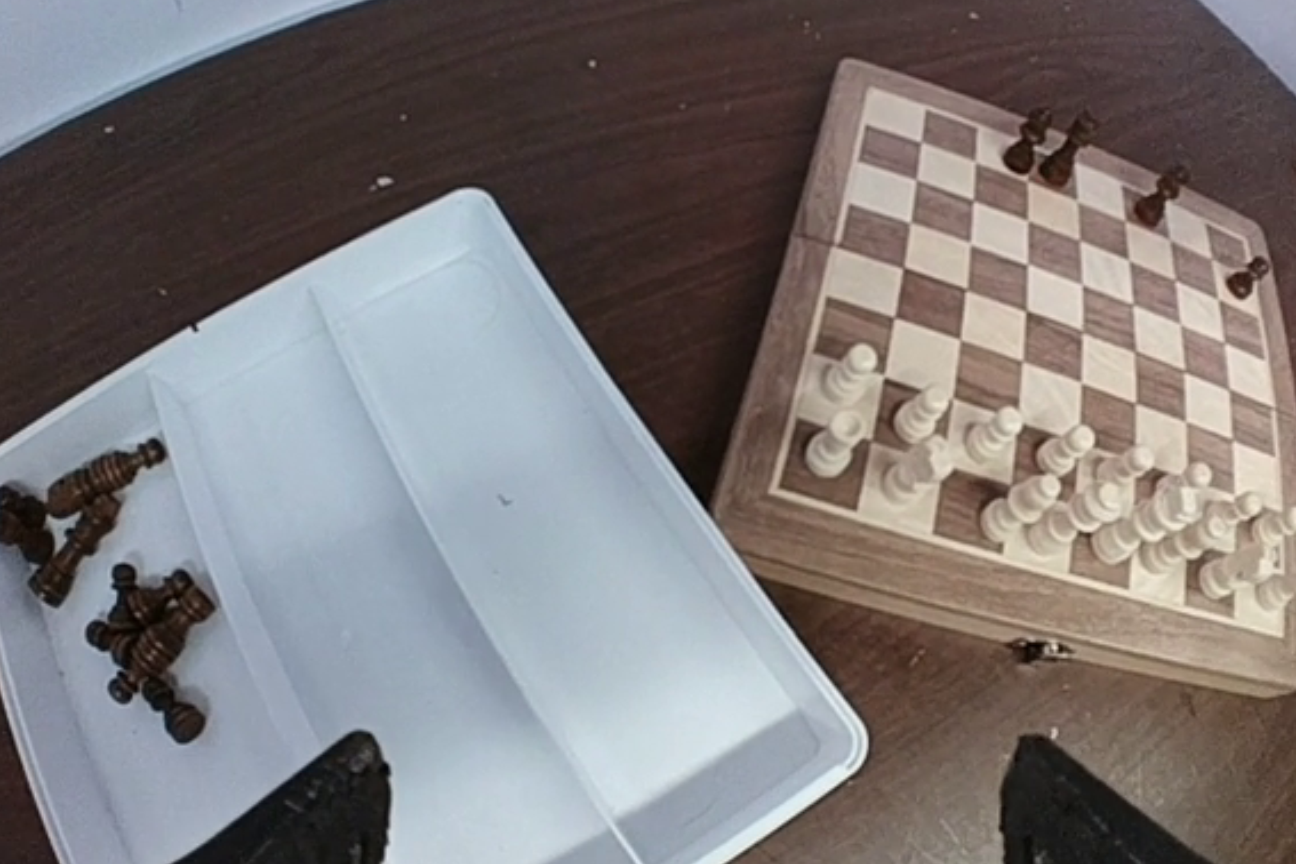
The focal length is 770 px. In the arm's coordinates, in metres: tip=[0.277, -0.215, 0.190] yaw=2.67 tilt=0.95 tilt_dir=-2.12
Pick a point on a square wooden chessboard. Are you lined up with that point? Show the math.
Square wooden chessboard: at (997, 286)
Spot straight below the gripper: (646, 788)
Gap right in the picture ≈ 0.153 m
Gap up in the picture ≈ 0.207 m
Picture right, in the arm's axes = (cos(yaw), sin(yaw)) = (cos(2.67), sin(2.67)) = (-0.891, 0.454)
Picture up, in the arm's axes = (-sin(yaw), cos(yaw)) = (-0.454, -0.891)
Move = gap right × picture right + gap up × picture up = 0.153 × (-0.891, 0.454) + 0.207 × (-0.454, -0.891) = (-0.230, -0.115) m
Target = tip + move = (0.277, -0.215) + (-0.230, -0.115) = (0.047, -0.330) m
Distance to move = √((-0.230)² + (-0.115)²) = 0.257 m
Lined up (within 0.02 m)? 0.257 ≥ 0.02, so no
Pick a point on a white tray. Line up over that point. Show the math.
White tray: at (458, 561)
Spot straight below the gripper: (646, 788)
Gap right in the picture ≈ -0.072 m
Gap up in the picture ≈ 0.080 m
Picture right, in the arm's axes = (cos(yaw), sin(yaw)) = (cos(2.67), sin(2.67)) = (-0.891, 0.454)
Picture up, in the arm's axes = (-sin(yaw), cos(yaw)) = (-0.454, -0.891)
Move = gap right × picture right + gap up × picture up = -0.072 × (-0.891, 0.454) + 0.080 × (-0.454, -0.891) = (0.028, -0.104) m
Target = tip + move = (0.277, -0.215) + (0.028, -0.104) = (0.305, -0.319) m
Distance to move = √(0.028² + (-0.104)²) = 0.108 m
Lined up before moving (within 0.02 m)? 0.108 ≥ 0.02, so no
